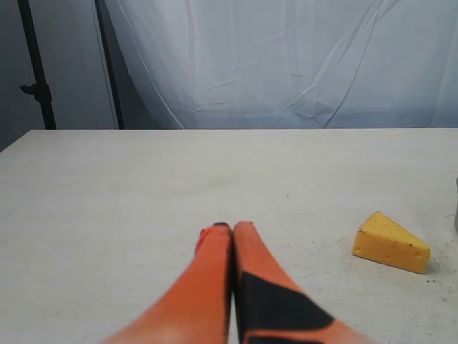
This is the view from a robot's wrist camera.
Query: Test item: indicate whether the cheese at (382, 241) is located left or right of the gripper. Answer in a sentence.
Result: With respect to the fingers, the cheese at (382, 241) is located on the right.
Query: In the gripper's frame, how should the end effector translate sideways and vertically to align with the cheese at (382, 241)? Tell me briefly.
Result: Go 15.5 centimeters right and 13.6 centimeters down.
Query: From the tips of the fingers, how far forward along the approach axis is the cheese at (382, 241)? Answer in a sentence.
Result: The cheese at (382, 241) lies ahead of the gripper tips, along the gripper axis, by 20.6 centimeters.
